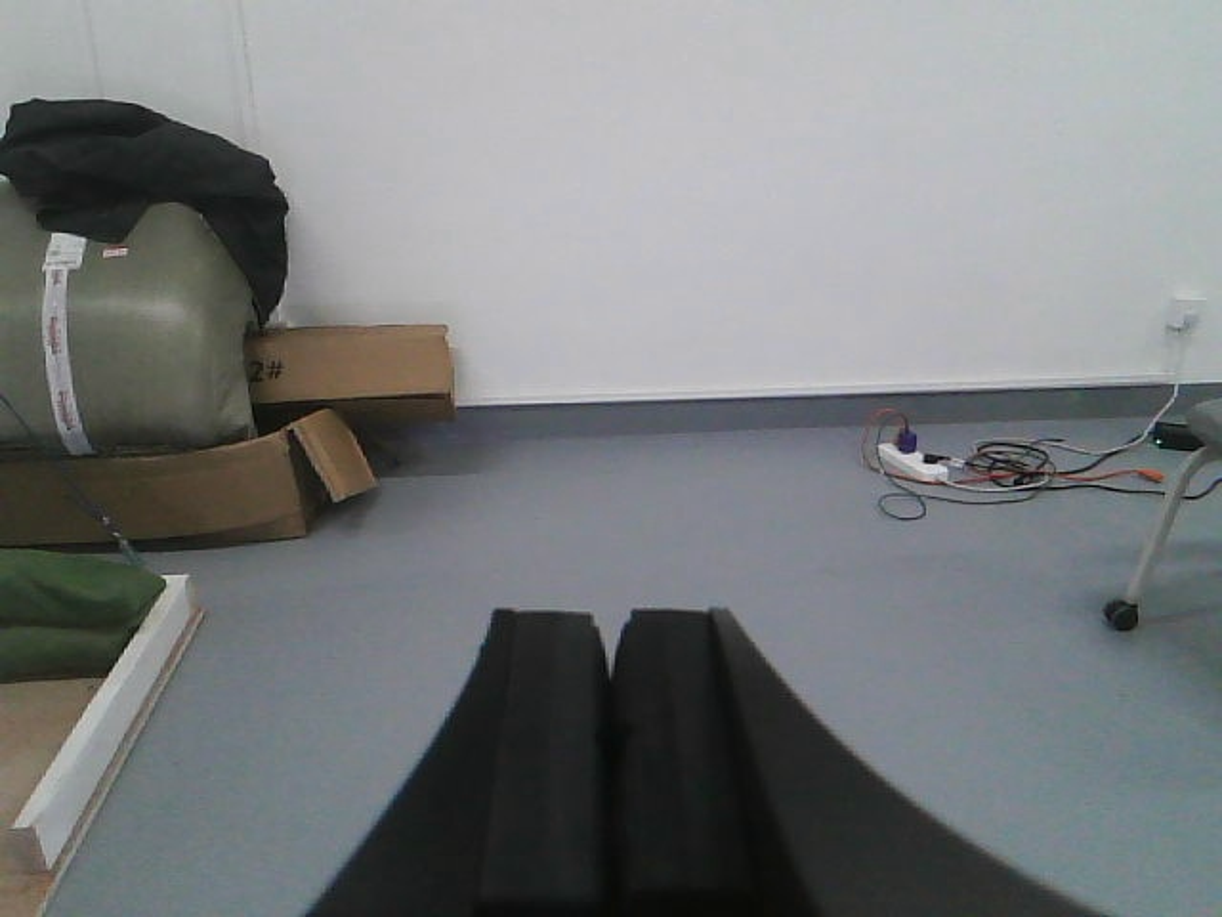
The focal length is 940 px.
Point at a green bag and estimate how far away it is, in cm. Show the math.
Location: (73, 610)
Opposite edges: (82, 556), (82, 677)
Apparent span = 677 - 556 = 121 px
Physical span ~ 19.9 cm
Distance = focal length * physical span / apparent span = 940 * 19.9 / 121 = 154.6 cm
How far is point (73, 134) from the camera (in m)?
2.046
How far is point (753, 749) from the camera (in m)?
0.093
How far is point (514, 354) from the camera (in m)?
2.554
